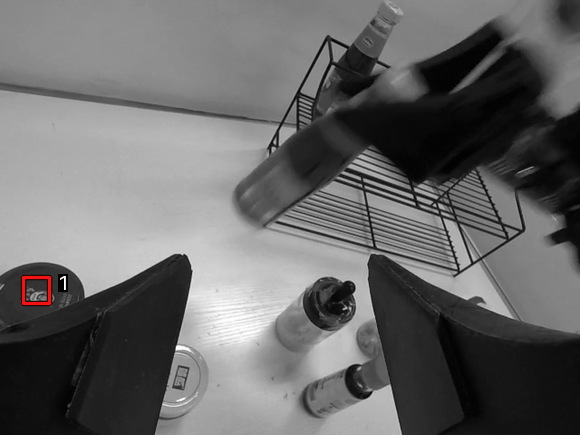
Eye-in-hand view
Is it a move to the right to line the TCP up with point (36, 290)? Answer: no
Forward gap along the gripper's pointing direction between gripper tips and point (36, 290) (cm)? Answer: 4.9
